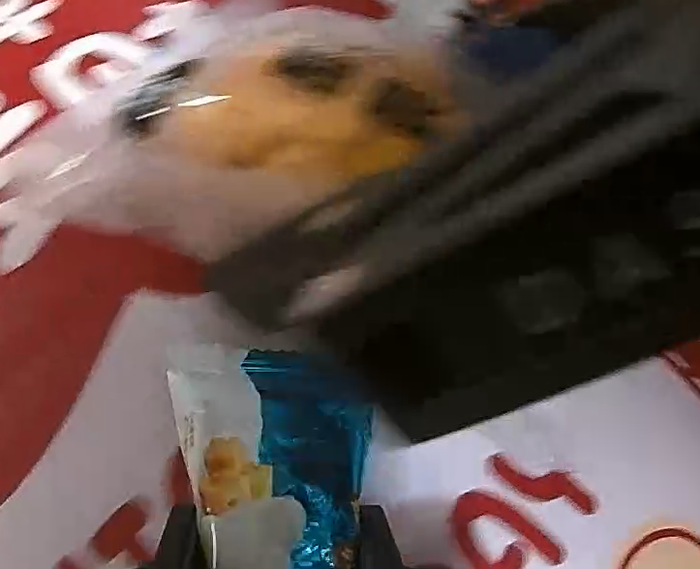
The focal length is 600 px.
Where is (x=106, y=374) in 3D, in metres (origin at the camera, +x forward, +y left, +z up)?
(0.138, 0.060, -0.021)

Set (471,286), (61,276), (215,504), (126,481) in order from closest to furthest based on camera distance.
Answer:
(471,286)
(215,504)
(126,481)
(61,276)

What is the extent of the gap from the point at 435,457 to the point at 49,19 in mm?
219

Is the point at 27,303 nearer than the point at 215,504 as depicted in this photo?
No

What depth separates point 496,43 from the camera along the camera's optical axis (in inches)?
5.68

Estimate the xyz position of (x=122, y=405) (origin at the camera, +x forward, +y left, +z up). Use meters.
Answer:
(0.134, 0.055, -0.029)

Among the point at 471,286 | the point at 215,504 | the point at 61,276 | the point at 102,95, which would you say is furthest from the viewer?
the point at 102,95

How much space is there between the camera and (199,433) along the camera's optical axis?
0.351ft

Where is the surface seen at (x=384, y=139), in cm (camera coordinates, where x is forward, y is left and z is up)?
(12.4, -0.8, 3.1)

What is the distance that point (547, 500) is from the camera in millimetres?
142

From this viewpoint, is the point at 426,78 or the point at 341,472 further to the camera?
the point at 426,78

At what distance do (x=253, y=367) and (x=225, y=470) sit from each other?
0.021 metres

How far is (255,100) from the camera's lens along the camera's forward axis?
0.117 m

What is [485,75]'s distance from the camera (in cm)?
15.1

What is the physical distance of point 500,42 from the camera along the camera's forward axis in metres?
0.143

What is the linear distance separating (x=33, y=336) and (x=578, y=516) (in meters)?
0.151

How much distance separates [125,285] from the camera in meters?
0.151

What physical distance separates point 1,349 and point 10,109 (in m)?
0.095

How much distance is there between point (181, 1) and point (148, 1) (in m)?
0.014

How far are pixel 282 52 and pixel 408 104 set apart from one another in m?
0.030

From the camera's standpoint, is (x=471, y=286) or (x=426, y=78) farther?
(x=426, y=78)

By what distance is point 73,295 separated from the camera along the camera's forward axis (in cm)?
14.7

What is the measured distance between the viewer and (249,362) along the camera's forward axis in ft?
0.371
